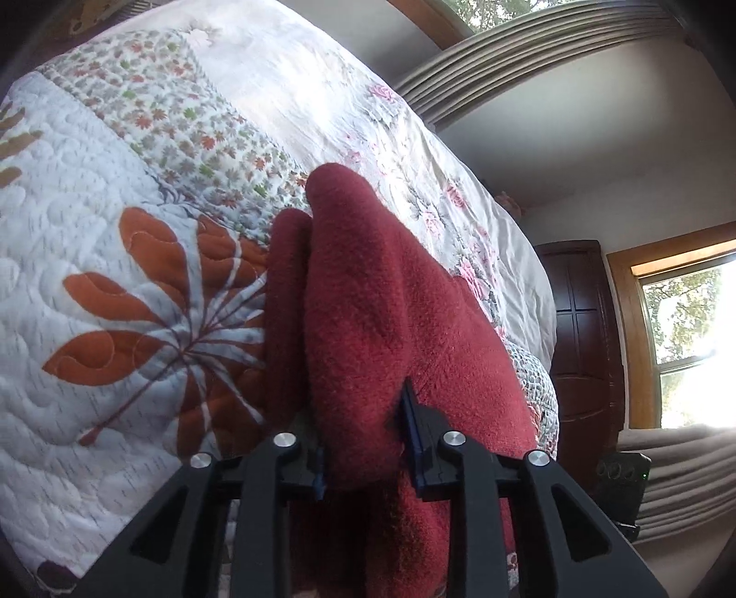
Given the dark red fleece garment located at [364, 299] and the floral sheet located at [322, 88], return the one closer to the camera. dark red fleece garment
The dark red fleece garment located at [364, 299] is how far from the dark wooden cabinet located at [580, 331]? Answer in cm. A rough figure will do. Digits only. 144
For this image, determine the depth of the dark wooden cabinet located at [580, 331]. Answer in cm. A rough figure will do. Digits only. 110
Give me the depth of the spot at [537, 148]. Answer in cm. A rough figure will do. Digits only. 129
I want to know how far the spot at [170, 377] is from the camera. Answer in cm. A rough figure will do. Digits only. 9
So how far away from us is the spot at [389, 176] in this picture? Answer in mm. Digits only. 614
